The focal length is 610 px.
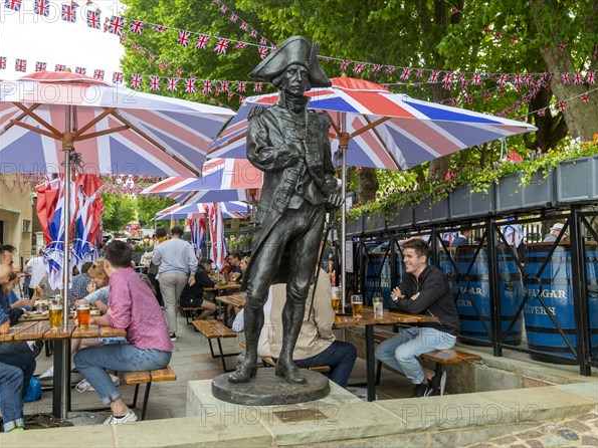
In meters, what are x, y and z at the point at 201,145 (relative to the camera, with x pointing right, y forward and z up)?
(-1.13, 7.08, 0.92)

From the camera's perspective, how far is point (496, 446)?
3667 mm

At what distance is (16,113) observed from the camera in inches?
255

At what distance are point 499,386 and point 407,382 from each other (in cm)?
157

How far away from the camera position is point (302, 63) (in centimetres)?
400

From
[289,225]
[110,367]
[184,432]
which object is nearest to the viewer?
[184,432]

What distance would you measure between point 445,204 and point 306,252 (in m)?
3.23

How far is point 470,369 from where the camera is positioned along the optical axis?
5.92 m

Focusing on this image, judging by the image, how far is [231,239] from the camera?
115ft

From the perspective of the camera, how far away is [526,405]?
3899mm

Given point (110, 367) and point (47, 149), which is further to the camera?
point (47, 149)

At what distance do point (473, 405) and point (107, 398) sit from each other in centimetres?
278

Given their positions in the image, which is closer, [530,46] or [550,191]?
[550,191]

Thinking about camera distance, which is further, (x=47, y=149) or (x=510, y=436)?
(x=47, y=149)

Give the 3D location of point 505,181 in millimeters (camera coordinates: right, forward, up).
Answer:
(1981, 5842, 411)

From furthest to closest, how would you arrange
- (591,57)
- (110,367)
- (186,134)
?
(591,57), (186,134), (110,367)

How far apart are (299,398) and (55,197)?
6290 millimetres

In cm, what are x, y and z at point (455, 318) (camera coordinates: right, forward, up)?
(146, 566, -89)

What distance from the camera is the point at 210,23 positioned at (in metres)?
17.5

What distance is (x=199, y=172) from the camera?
25.3 ft

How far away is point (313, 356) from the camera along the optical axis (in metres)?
5.19

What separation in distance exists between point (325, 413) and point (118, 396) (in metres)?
1.94

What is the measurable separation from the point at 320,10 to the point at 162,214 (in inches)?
312
